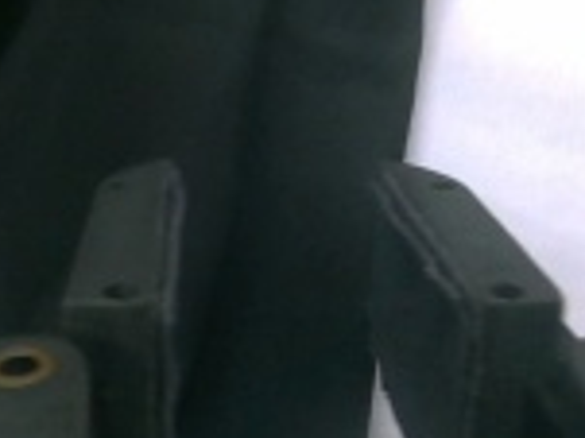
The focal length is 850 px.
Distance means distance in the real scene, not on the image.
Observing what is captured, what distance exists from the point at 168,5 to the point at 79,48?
0.063ft

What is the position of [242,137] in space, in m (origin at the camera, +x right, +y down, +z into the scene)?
(-0.009, -0.014, 0.144)

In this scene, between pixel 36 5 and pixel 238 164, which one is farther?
pixel 36 5

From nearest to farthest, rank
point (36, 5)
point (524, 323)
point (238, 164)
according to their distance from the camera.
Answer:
1. point (524, 323)
2. point (238, 164)
3. point (36, 5)

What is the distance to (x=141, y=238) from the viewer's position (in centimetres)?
8.4

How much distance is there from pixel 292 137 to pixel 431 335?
6.7 centimetres

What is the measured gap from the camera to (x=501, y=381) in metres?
0.075

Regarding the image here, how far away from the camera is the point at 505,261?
0.081 m

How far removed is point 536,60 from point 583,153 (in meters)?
0.022

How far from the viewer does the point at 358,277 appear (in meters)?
0.124

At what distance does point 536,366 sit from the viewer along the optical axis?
7.6cm

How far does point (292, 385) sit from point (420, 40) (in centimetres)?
8.2

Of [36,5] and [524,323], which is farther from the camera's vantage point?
[36,5]

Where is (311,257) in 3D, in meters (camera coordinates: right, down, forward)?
(0.002, 0.006, 0.126)

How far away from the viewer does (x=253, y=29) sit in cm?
15.9

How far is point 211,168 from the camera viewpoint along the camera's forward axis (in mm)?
138

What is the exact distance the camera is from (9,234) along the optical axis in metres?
0.134

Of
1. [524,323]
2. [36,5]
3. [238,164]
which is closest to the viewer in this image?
[524,323]

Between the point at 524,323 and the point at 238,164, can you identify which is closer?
the point at 524,323

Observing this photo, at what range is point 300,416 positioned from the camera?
107 mm

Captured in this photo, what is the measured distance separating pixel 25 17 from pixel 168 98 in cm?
4.0

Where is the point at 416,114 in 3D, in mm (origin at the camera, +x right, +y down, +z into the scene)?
(23, -20, 161)
